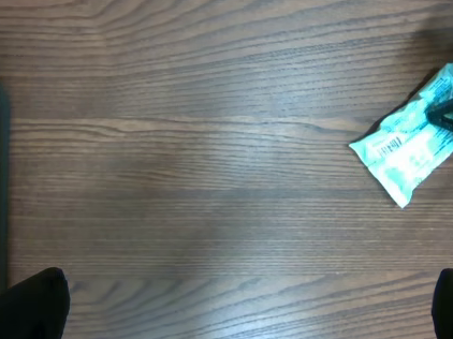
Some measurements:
the white packet distance (gripper tips) - 0.306 m.
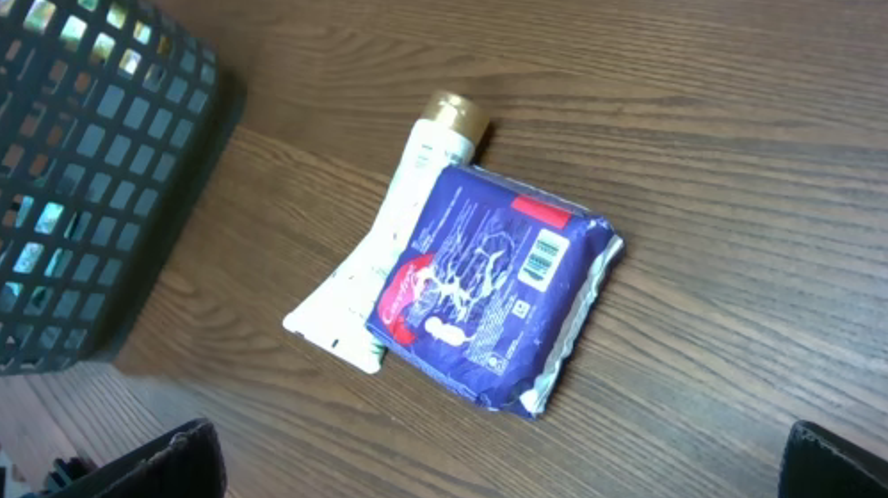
the white barcode at (541, 264) distance (gripper tips) - 0.239 m.
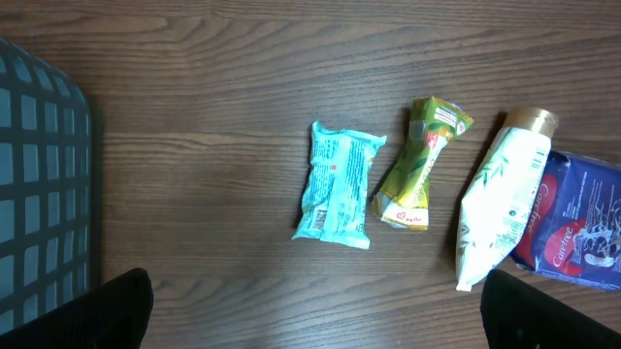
the barcode at (320, 216) distance (gripper tips) - 0.236 m.
